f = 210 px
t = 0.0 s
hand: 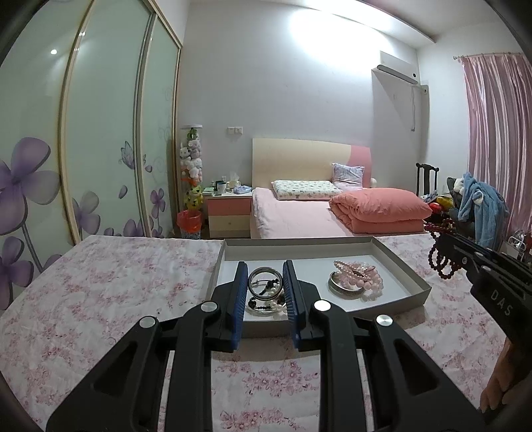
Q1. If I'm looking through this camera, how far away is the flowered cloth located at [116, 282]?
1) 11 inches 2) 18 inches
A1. 1

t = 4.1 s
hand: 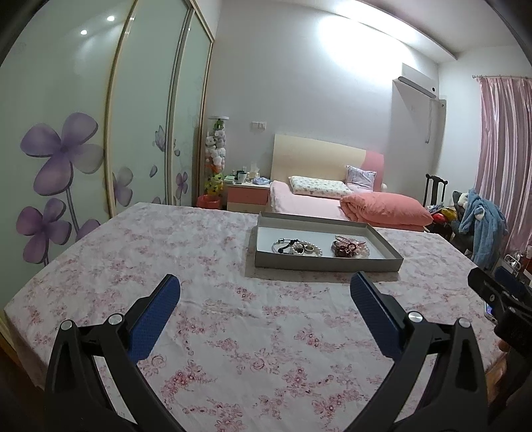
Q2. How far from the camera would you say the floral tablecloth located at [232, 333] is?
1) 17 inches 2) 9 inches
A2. 2

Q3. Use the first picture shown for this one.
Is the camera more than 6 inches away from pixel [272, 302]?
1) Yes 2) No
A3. 1

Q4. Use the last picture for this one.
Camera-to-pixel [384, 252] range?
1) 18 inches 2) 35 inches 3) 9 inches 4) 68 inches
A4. 1

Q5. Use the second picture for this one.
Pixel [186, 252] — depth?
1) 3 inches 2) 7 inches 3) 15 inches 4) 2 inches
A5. 3

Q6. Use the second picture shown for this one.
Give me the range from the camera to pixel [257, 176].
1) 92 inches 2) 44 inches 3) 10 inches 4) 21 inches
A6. 1

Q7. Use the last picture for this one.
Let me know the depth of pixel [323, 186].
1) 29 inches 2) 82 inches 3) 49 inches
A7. 2

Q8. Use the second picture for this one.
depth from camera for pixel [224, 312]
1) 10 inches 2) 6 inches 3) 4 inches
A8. 1

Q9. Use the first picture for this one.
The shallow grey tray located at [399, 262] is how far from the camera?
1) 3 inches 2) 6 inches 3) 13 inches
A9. 3

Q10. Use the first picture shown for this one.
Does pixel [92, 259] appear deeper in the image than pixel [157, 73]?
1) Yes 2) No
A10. 2

